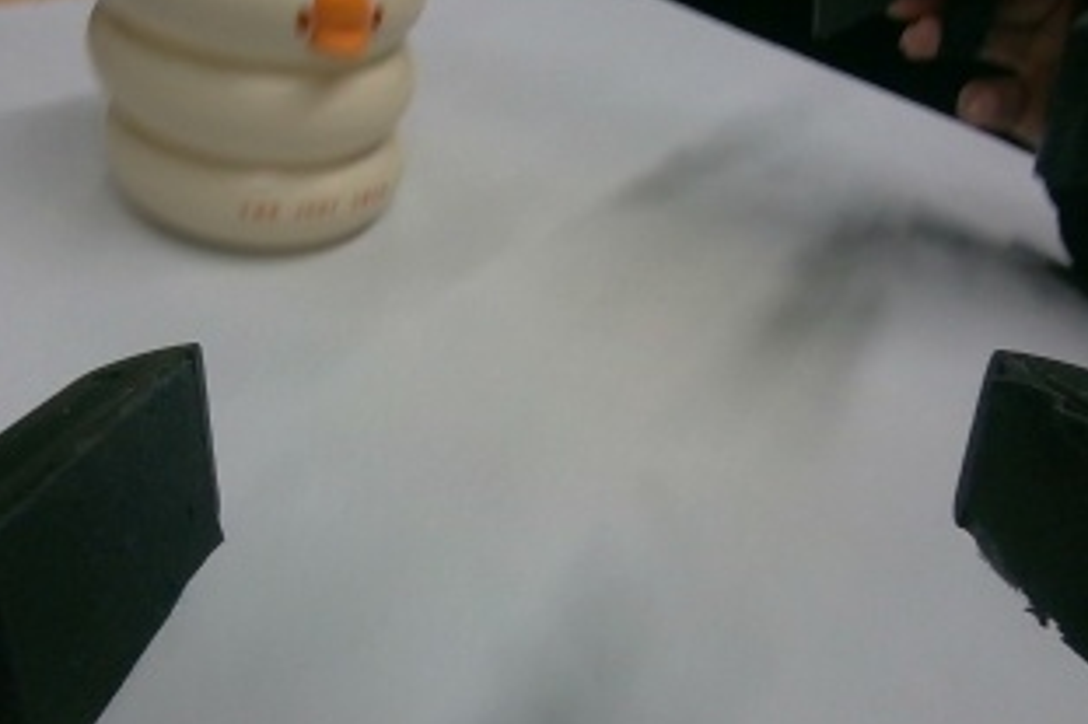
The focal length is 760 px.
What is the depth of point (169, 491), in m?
0.078
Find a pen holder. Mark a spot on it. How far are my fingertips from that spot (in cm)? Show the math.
Where the fingertips would meet: pixel (578, 397), depth ≈ 11.4 cm
Pen holder: pixel (250, 22), depth ≈ 20.0 cm
Ahead = object depth - fingertip depth = 20.0 - 11.4 = 8.6 cm
Right of the fingertips ≈ -7.9 cm
Down from the fingertips ≈ -9.3 cm
Straight-line distance = √(ahead² + right² + down²) = √(8.6² + (-7.9)² + (-9.3)²) = 14.9 cm
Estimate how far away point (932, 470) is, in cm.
25.6
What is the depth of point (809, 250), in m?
0.351
